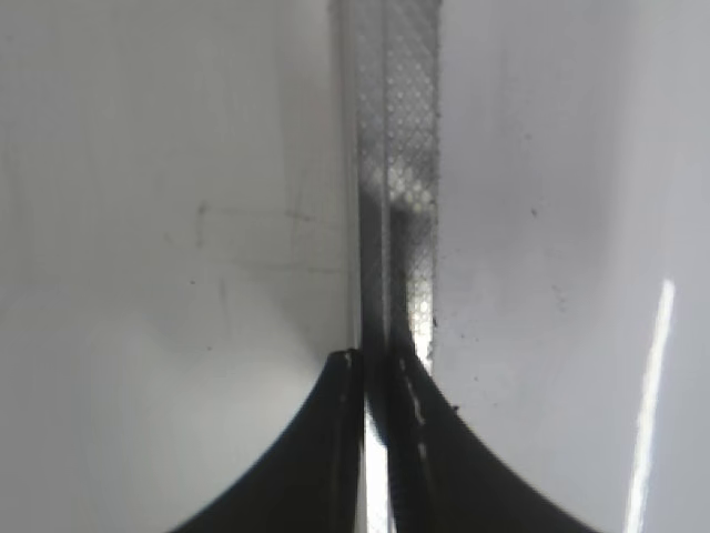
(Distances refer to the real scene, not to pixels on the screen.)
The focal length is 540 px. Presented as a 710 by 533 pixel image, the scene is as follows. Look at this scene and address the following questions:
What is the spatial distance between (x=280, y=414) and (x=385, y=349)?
0.032 m

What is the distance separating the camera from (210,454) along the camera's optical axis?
0.128 metres

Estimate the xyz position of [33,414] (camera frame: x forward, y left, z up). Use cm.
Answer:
(12.2, 7.1, -3.7)

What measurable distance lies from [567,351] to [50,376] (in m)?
0.114

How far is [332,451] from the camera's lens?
0.080 meters

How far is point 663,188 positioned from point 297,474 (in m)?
0.092

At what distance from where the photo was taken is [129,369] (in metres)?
0.119

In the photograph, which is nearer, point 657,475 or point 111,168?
point 111,168

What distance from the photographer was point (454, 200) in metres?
0.107

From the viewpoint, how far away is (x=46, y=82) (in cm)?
10.0

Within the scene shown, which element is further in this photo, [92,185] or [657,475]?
[657,475]

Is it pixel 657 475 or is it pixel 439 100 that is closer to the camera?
pixel 439 100

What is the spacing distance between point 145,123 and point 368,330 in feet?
0.194

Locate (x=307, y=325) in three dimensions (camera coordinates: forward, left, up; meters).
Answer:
(0.118, 0.010, -0.017)

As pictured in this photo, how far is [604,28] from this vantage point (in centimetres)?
10.2

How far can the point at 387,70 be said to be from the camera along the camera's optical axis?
98mm

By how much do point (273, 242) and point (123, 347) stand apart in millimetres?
40

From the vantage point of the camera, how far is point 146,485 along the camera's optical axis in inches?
5.11

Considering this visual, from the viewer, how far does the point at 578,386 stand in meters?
0.127

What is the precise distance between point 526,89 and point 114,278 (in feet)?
0.294

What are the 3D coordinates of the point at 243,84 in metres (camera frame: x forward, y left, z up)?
(0.102, 0.021, 0.030)
